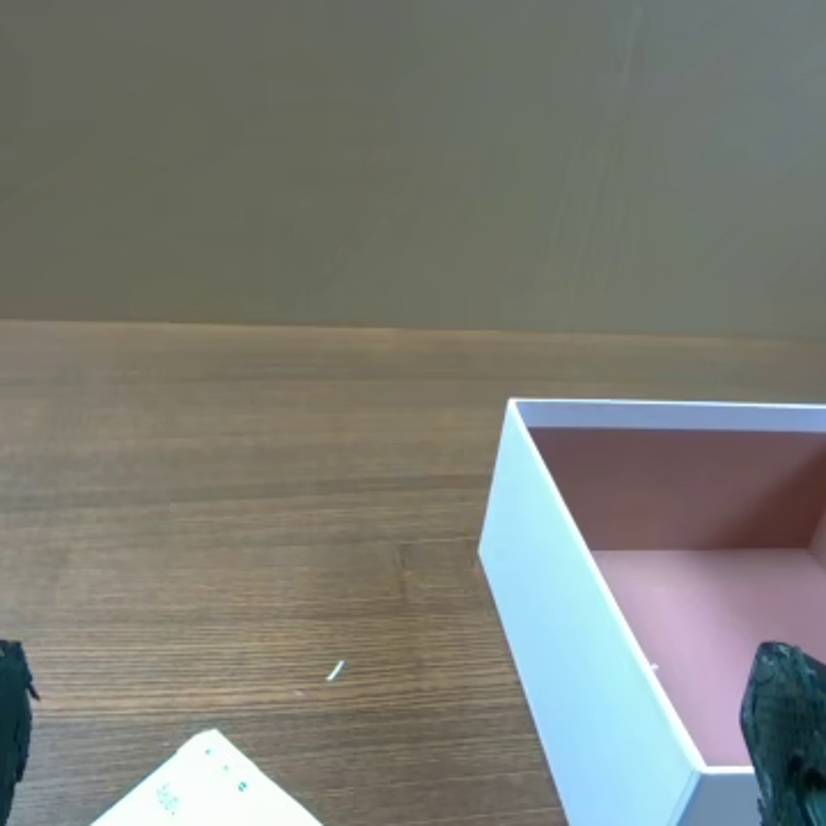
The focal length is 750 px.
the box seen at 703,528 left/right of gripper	Right.
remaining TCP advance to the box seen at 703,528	26.0 cm.
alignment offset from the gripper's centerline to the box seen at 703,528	Right by 16.7 cm / down by 15.8 cm.
